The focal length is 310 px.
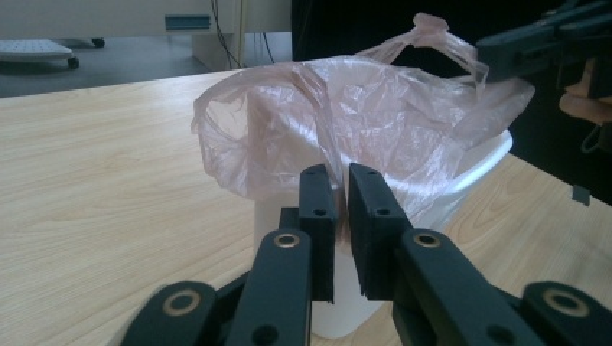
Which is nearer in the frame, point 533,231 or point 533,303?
point 533,303

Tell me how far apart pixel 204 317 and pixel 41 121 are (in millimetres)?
429

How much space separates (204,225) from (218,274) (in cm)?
5.4

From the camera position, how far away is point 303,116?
12.2 centimetres

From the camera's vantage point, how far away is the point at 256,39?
1820mm

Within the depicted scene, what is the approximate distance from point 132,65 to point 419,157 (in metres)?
2.071

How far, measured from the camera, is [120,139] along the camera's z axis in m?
0.359

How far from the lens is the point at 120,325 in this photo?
0.207 meters

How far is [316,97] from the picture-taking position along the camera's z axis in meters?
0.119

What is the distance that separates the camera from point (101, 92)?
1.407 feet

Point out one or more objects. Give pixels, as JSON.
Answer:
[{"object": "pink plastic bag", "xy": [361, 123]}]

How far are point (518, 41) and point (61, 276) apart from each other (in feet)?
1.096

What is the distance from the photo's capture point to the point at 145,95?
0.443 metres

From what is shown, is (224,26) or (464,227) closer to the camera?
(464,227)

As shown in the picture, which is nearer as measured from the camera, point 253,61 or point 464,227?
point 464,227

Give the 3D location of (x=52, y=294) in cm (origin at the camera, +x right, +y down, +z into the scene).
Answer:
(-17.6, 8.4, 21.5)

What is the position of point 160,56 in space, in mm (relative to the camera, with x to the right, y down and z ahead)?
(-924, -737, 1971)

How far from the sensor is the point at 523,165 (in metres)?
0.486
